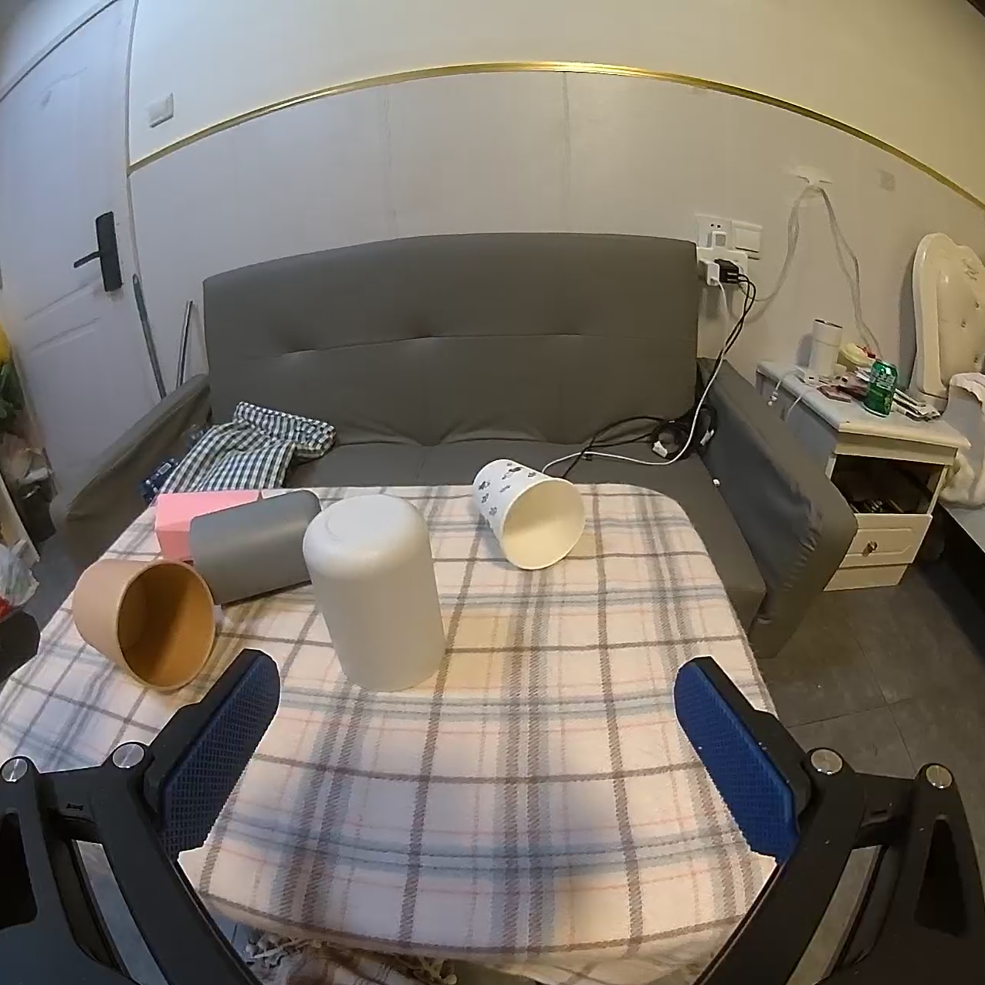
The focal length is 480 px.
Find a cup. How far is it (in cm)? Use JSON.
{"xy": [537, 517], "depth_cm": 36.0}
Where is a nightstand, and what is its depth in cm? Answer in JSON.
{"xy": [888, 496], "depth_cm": 93.3}
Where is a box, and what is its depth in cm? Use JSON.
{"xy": [177, 510], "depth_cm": 34.6}
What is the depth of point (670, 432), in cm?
94.2
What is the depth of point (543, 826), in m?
0.20
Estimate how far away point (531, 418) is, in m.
0.99
